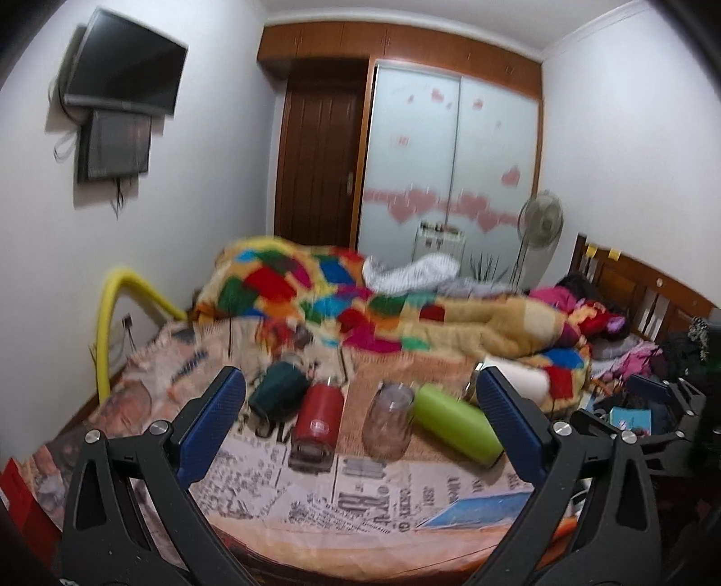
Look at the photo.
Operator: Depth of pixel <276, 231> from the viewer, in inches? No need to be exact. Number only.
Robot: 116
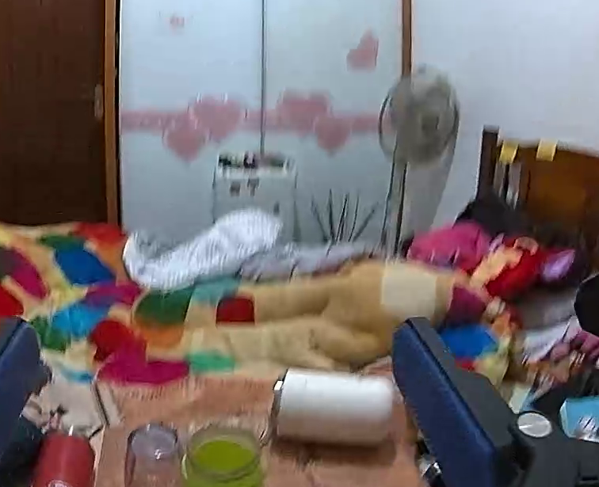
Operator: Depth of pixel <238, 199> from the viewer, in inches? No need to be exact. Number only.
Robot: 83
